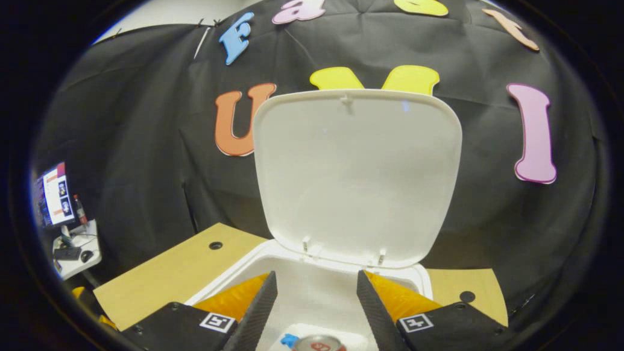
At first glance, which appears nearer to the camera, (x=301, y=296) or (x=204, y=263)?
(x=301, y=296)

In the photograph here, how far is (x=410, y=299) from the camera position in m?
0.084

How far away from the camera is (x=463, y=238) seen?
0.375 meters

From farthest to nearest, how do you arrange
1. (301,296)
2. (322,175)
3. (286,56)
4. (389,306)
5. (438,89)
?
(286,56) → (438,89) → (301,296) → (322,175) → (389,306)

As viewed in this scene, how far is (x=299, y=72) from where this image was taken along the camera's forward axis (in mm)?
529

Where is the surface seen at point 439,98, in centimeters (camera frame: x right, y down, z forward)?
(30.7, -22.6, 36.3)

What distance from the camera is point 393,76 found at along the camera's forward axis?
0.409 m

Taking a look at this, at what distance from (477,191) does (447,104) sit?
0.255 m

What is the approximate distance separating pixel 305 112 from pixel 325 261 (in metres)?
0.174

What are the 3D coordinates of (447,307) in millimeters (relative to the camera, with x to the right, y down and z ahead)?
(70, 76, 57)

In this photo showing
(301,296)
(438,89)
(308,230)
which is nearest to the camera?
(308,230)

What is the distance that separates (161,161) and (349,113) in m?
1.013

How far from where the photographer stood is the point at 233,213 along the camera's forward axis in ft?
2.521

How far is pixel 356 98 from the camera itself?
0.138 m

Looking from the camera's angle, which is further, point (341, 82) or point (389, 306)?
point (341, 82)

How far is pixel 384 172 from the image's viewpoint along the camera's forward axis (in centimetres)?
14.9

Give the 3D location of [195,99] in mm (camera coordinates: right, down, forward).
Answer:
(-589, -446, 772)

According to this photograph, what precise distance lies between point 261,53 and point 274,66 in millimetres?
119

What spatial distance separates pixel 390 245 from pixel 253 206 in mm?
614

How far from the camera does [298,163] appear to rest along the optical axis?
0.175 metres

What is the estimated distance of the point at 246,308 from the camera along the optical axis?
3.19 inches

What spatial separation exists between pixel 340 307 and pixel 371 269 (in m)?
0.097

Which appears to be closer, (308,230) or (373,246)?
(373,246)
